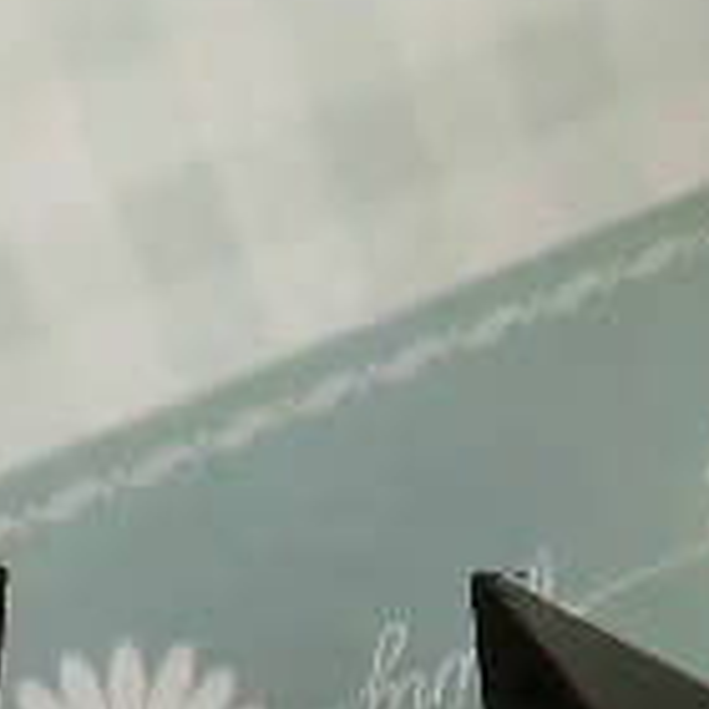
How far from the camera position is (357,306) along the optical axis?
46.4cm

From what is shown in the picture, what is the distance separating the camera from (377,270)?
465mm

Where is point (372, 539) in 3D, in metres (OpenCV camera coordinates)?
(0.007, 0.072, 0.470)

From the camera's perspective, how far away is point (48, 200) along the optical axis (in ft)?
1.425

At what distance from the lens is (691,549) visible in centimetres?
50.0

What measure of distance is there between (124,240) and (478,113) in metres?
0.142

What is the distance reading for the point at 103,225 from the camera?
440 millimetres

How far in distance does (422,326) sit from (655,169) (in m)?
0.110

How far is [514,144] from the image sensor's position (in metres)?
0.474

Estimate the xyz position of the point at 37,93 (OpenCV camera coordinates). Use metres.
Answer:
(-0.112, -0.093, 0.430)

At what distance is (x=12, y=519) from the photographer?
1.437ft

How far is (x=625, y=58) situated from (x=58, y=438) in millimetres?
259

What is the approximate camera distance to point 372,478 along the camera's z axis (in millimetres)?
469

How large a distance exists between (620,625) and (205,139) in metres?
0.252

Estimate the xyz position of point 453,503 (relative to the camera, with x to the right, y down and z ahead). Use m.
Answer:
(0.038, 0.058, 0.477)

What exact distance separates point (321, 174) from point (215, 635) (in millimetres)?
179

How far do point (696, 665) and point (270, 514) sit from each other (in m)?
0.188

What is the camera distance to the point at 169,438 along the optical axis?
0.450 metres
